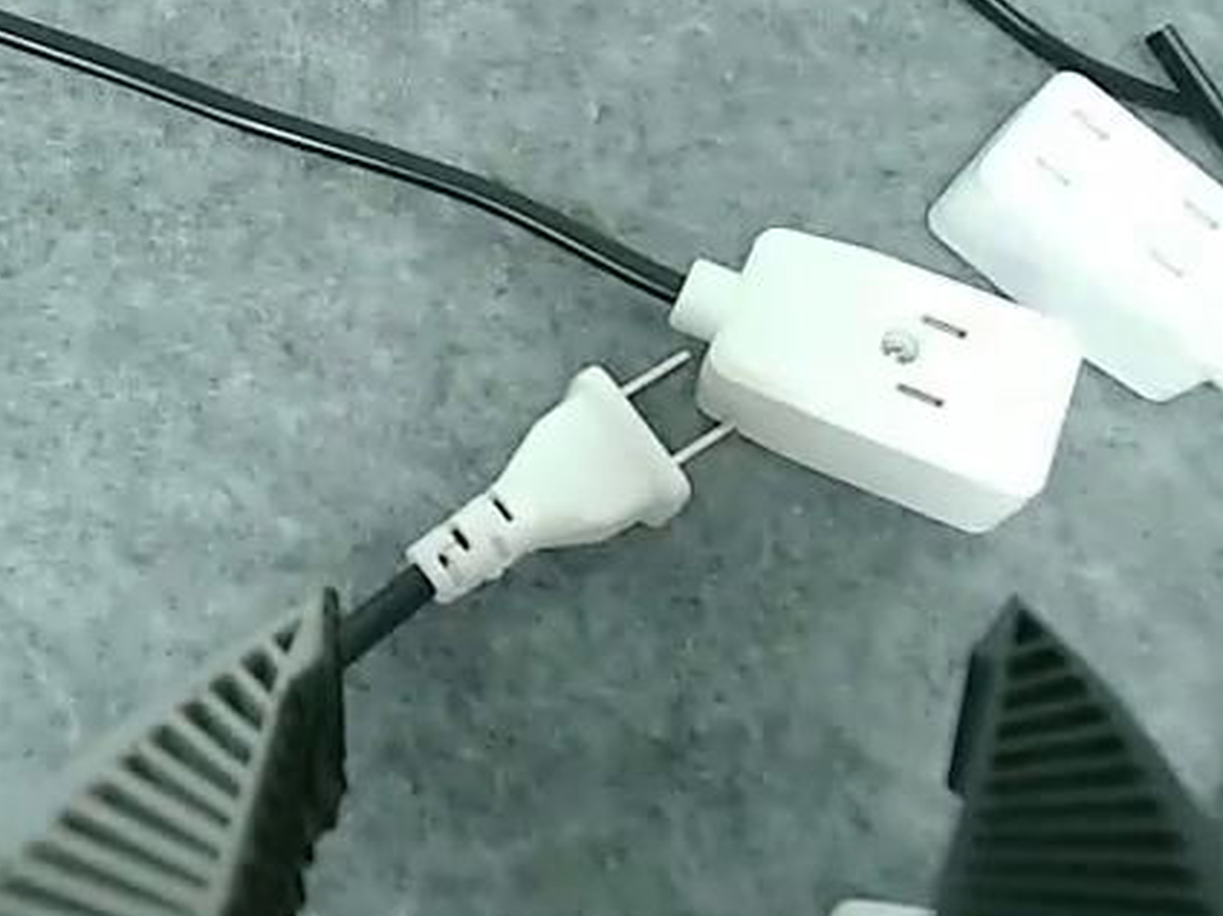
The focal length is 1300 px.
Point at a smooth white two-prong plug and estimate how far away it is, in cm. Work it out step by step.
Location: (591, 472)
Edge pixels: (524, 439), (619, 532)
Apparent span = √((619 - 524)² + (532 - 439)²) = 133 px
Physical span ≈ 1.9 cm
Distance = focal length × physical span / apparent span = 1300 × 1.9 / 133 = 18.6 cm
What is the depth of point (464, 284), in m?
0.205
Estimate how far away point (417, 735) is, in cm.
18.1
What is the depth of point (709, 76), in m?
0.226
